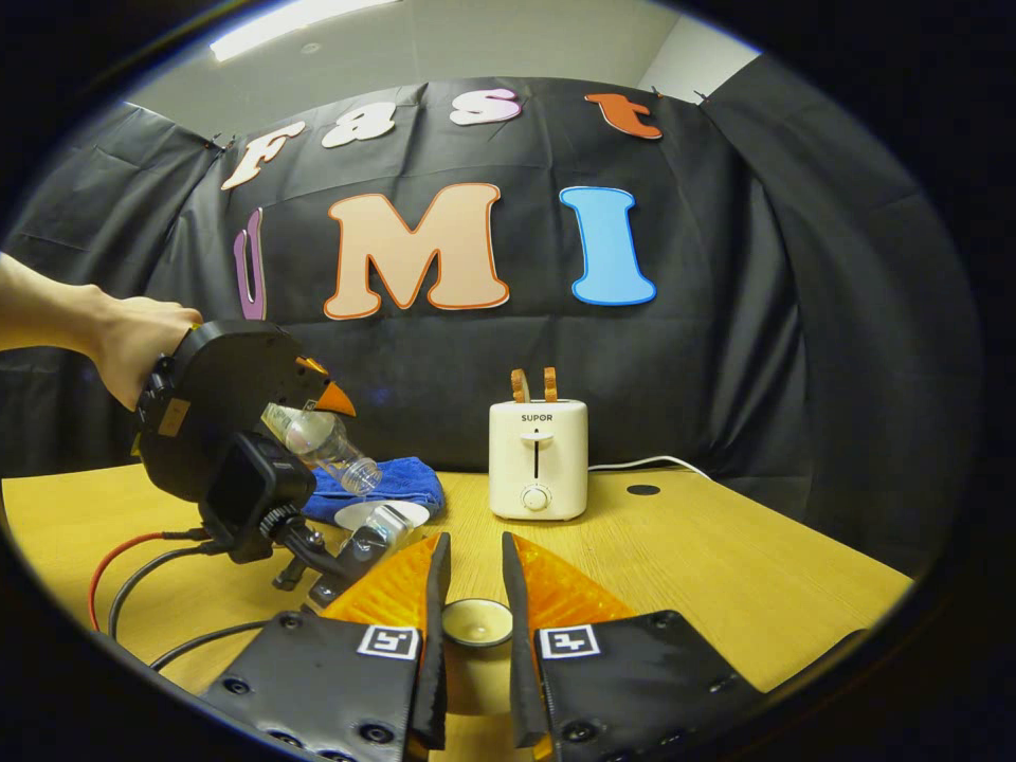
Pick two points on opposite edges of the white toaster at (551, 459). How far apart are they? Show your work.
Physical size ≈ 12.6 cm
Edges: (489, 459), (586, 459)
Size in pixels = 586 - 489 = 97 px
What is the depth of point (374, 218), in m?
0.63
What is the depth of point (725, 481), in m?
0.57
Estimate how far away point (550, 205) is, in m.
0.60
